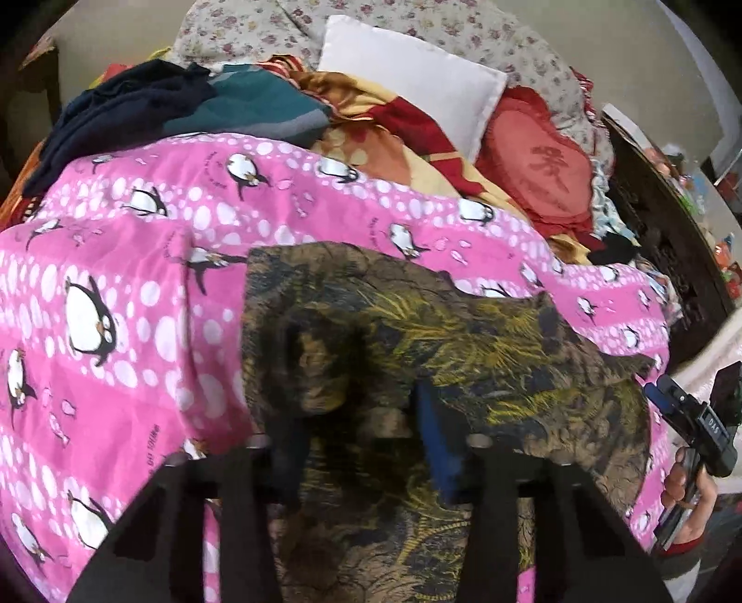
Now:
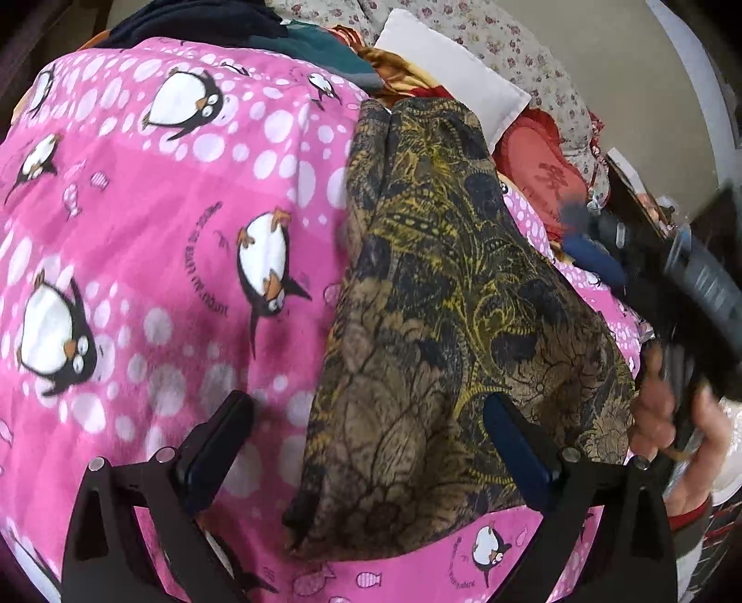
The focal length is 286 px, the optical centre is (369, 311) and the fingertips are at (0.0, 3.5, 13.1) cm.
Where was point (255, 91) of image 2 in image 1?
[135, 299]
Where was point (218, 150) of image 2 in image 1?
[133, 377]
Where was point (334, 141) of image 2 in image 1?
[224, 337]
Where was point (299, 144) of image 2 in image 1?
[190, 357]
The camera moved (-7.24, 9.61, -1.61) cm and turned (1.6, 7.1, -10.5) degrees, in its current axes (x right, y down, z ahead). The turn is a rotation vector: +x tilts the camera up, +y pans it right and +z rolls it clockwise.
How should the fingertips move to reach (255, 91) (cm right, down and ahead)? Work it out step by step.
Same point in image 1: (135, 299)
Lens distortion: too large to triangulate
Estimated depth ~ 11.6 cm
Right of the camera ~ -6.4 cm
Down from the camera ~ -12.4 cm
From the fingertips = (right, down, depth) - fingertips = (-6.4, -12.4, 11.6) - (0.0, 3.5, 13.1) = (-6.4, -15.9, -1.5) cm
Would closing now pinch that exact spot? no
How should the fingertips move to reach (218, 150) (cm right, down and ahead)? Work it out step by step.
Same point in image 1: (133, 377)
Lens distortion: too large to triangulate
Estimated depth ~ 11.4 cm
Right of the camera ~ -7.7 cm
Down from the camera ~ -8.2 cm
From the fingertips = (right, down, depth) - fingertips = (-7.7, -8.2, 11.4) - (0.0, 3.5, 13.1) = (-7.7, -11.7, -1.7) cm
Would closing now pinch that exact spot? no
